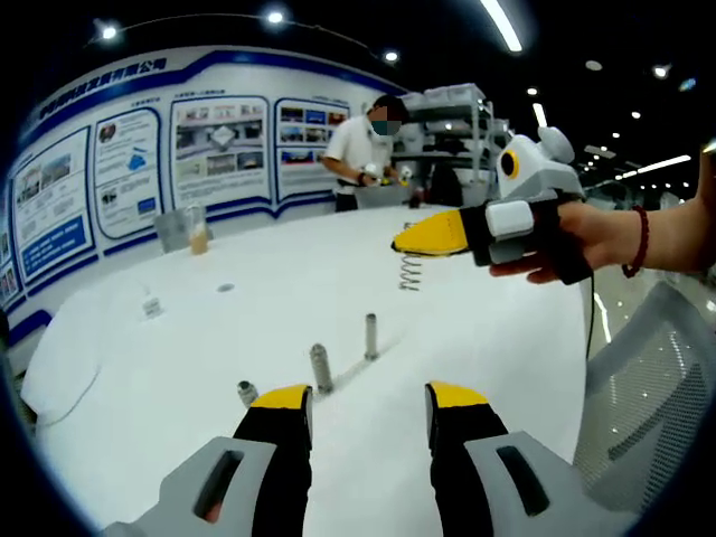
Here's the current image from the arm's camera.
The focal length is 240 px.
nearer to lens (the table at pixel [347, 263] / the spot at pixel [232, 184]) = table at pixel [347, 263]
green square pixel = Not in view.
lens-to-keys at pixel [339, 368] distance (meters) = No keys in this image.
